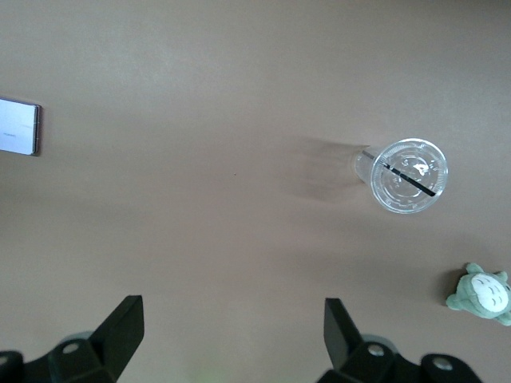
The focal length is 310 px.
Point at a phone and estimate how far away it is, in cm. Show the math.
Location: (18, 116)
Opposite edges: (17, 152), (20, 101)
Size in pixels = √((20 − 17)² + (152 − 101)²) = 51 px
Actual size ≈ 8.5 cm
Distance = focal length × actual size / size in pixels = 310 × 8.5 / 51 = 51.7 cm
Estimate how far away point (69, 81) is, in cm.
50.9
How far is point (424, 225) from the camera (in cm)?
55.2
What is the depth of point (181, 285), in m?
0.58
